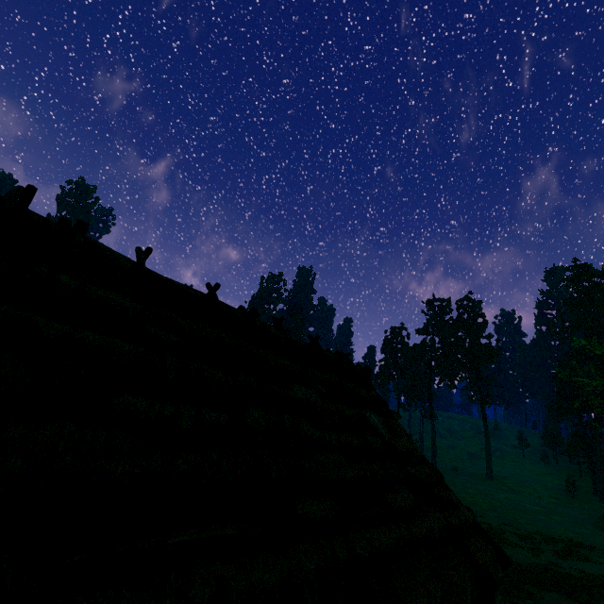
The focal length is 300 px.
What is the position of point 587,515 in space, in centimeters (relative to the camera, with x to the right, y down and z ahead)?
(3917, 2933, 4144)

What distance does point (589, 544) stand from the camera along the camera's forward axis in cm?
2561

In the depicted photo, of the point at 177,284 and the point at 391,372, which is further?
the point at 391,372

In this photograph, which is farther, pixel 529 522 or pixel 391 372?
pixel 391 372

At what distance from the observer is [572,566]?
18125mm

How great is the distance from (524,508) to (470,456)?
4401 centimetres

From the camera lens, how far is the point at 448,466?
6444 centimetres

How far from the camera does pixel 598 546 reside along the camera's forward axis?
82.4 feet

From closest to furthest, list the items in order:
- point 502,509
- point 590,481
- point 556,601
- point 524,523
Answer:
point 556,601
point 524,523
point 502,509
point 590,481

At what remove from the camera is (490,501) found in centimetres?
3622

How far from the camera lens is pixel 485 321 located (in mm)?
63469

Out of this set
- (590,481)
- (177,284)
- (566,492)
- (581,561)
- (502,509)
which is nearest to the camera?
(177,284)

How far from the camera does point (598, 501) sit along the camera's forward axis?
161ft

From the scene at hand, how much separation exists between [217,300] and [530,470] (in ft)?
277

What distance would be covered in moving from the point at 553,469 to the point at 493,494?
37243 millimetres

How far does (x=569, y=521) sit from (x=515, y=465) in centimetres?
4156

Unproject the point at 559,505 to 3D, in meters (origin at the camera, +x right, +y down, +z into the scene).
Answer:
(38.85, 30.73, 45.62)

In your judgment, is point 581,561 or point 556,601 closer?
point 556,601

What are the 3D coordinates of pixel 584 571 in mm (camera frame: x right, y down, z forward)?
(16277, 15516, 17391)

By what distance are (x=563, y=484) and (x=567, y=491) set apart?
9.32m

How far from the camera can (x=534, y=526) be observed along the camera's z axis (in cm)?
2925

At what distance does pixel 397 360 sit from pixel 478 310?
21105 millimetres

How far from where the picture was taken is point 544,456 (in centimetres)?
6562
